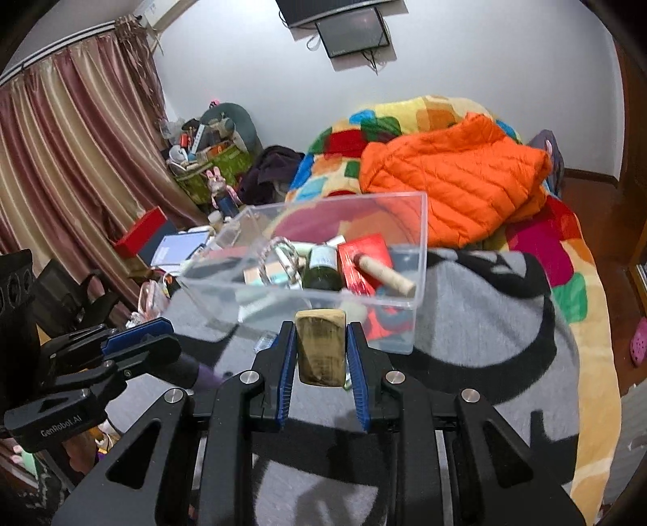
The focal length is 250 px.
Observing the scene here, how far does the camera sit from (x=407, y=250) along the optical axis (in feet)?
0.976

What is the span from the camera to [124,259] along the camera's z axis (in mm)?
1022

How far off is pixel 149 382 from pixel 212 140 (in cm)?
188.6

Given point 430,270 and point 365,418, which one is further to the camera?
point 430,270

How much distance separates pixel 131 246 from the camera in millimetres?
914

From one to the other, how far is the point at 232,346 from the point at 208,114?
205.9 centimetres

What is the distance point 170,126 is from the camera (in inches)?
63.69

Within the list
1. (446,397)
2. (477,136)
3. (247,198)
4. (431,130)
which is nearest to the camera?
(446,397)

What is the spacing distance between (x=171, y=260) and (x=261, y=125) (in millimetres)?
1362

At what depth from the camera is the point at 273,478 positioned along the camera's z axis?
13.9 centimetres

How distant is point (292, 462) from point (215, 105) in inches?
86.29

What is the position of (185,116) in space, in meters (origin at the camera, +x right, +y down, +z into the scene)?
(-1.202, -1.382, 1.720)

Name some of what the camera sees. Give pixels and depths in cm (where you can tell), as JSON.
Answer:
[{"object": "tan wooden block", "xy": [320, 350], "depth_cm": 11.6}, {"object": "clear bin", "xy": [419, 300]}, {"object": "grey blanket", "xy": [485, 364], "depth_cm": 16.3}]

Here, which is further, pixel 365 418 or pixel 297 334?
pixel 297 334

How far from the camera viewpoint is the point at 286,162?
101.4 cm

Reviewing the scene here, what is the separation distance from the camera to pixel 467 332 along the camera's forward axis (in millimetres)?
193

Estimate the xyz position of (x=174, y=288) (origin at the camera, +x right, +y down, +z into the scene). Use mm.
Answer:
(-458, 63, 701)

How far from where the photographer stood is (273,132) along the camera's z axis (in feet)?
5.629
